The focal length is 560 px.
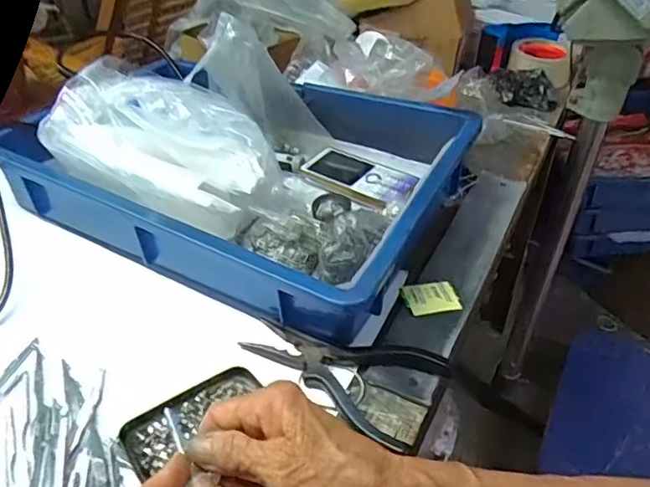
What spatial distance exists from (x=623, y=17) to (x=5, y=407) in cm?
69.5

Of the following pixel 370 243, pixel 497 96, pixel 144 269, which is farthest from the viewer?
pixel 497 96

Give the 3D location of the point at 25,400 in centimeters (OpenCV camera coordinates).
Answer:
(-21.3, 11.2, 39.5)

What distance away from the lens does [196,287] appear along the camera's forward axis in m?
0.500

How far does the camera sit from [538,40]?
924mm

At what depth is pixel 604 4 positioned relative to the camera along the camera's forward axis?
603mm

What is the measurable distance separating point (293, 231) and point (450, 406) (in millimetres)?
838

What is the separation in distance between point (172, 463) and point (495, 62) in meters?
0.902

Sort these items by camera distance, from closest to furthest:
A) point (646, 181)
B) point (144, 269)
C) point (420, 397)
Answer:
point (420, 397) < point (144, 269) < point (646, 181)

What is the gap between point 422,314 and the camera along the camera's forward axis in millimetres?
467

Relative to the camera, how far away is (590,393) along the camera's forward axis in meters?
1.054

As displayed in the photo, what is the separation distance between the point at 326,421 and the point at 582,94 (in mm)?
681

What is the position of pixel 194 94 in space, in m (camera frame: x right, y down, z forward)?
(-0.119, -0.137, 0.509)

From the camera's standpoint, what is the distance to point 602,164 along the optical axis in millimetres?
1336

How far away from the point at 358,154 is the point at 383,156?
0.103 feet

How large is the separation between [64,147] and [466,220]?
399 millimetres

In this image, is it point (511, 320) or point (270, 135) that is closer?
point (270, 135)

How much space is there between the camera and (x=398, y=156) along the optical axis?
631 millimetres

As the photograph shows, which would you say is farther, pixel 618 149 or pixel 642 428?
pixel 618 149

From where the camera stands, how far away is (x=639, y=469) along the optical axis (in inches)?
37.97

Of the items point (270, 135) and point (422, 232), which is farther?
point (270, 135)

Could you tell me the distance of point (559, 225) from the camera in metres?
1.250

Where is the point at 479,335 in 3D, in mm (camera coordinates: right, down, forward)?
(397, 238, 1427)
